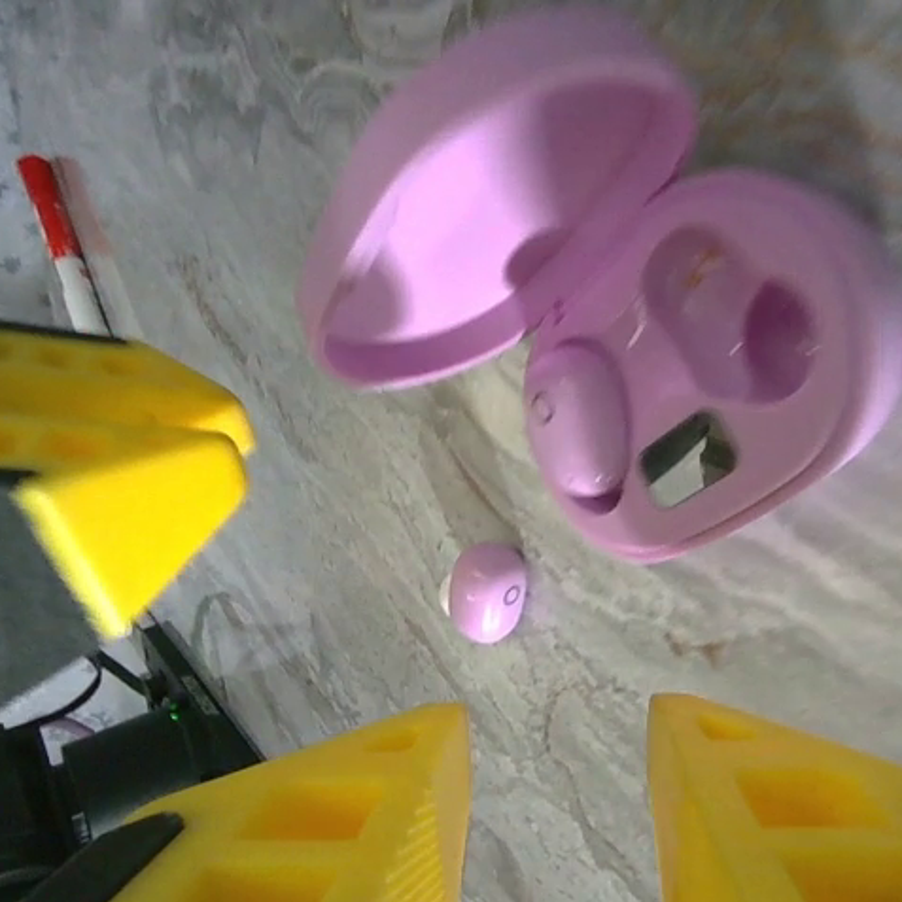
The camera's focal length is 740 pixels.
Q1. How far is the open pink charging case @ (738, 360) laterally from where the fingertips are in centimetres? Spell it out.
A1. Right by two centimetres.

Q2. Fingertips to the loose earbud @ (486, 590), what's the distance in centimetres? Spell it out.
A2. Six centimetres.

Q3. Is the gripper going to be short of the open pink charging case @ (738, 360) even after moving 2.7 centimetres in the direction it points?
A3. Nope.

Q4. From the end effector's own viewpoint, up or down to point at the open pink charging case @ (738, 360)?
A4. Up.

